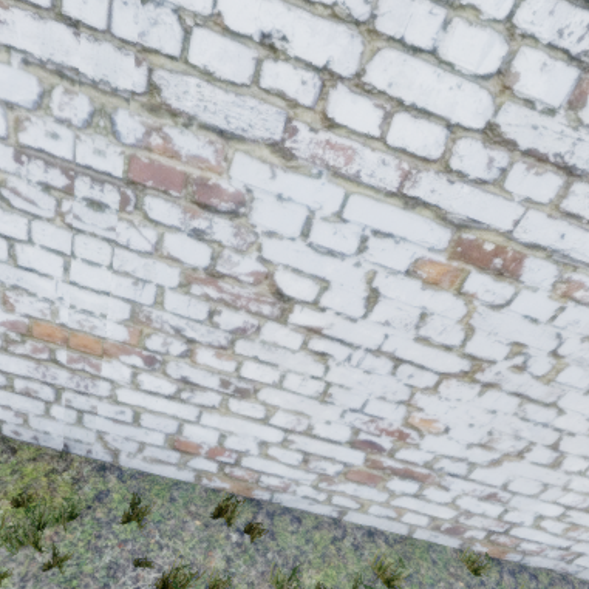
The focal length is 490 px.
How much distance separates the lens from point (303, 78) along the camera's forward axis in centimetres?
297

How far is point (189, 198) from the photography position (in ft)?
11.2

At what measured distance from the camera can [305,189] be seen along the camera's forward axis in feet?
10.9

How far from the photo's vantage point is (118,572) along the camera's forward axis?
4.27 metres

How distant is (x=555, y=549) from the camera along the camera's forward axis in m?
5.39

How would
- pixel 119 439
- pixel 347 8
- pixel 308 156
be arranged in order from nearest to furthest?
1. pixel 347 8
2. pixel 308 156
3. pixel 119 439

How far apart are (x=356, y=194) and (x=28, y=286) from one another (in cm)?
261

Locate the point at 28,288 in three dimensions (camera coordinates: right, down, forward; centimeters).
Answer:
(-205, -3, 395)

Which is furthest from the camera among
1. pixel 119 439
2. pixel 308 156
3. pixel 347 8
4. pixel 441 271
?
pixel 119 439

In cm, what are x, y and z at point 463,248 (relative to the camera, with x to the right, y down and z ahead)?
(118, -31, 344)

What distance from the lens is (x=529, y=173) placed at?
10.3ft

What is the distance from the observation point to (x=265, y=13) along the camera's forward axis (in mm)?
2816

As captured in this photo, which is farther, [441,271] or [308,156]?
[441,271]

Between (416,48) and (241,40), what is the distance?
0.96 metres

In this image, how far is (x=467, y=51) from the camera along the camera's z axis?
9.24ft

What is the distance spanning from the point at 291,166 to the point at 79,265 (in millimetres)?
1776

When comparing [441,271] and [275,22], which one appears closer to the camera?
[275,22]

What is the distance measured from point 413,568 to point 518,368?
8.98 feet

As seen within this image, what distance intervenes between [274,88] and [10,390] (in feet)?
11.9

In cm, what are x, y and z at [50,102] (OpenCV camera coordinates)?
(-146, -113, 318)

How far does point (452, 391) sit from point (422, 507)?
176 cm

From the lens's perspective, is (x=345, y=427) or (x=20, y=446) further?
(x=20, y=446)

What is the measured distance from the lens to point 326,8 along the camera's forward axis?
9.11ft
